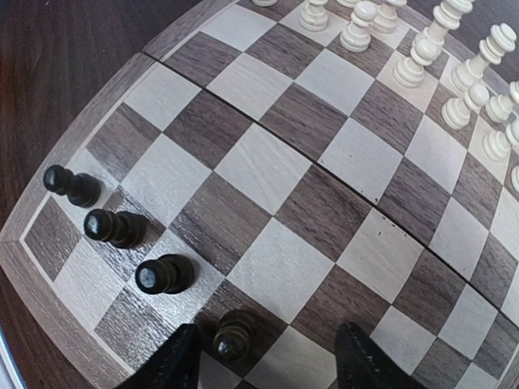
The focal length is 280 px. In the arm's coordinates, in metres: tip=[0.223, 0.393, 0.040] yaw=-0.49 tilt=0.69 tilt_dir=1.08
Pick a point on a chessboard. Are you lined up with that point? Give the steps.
Chessboard: pixel (325, 202)
Where the gripper would land if it went straight down: (268, 337)
Error right in the image ≈ 0.024 m
Error up in the image ≈ 0.053 m
Image right, in the arm's axes = (cos(yaw), sin(yaw)) = (cos(-0.49), sin(-0.49)) = (0.882, -0.471)
Image up, in the arm's axes = (-sin(yaw), cos(yaw)) = (0.471, 0.882)
Move = error right × image right + error up × image up = 0.024 × (0.882, -0.471) + 0.053 × (0.471, 0.882) = (0.046, 0.035) m
New position = tip + move = (0.223, 0.393) + (0.046, 0.035) = (0.269, 0.428) m
Length of the move = √(0.046² + 0.035²) = 0.058 m
Lined up (within 0.02 m)? 0.058 ≥ 0.02, so no
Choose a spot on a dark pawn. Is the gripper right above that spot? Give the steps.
Dark pawn: pixel (82, 188)
Where the gripper would land if it went straight down: (268, 337)
Error right in the image ≈ -0.076 m
Error up in the image ≈ 0.057 m
Image right, in the arm's axes = (cos(yaw), sin(yaw)) = (cos(-0.49), sin(-0.49)) = (0.882, -0.471)
Image up, in the arm's axes = (-sin(yaw), cos(yaw)) = (0.471, 0.882)
Move = error right × image right + error up × image up = -0.076 × (0.882, -0.471) + 0.057 × (0.471, 0.882) = (-0.040, 0.086) m
New position = tip + move = (0.223, 0.393) + (-0.040, 0.086) = (0.183, 0.479) m
Length of the move = √((-0.040)² + 0.086²) = 0.095 m
Lined up (within 0.02 m)? 0.095 ≥ 0.02, so no
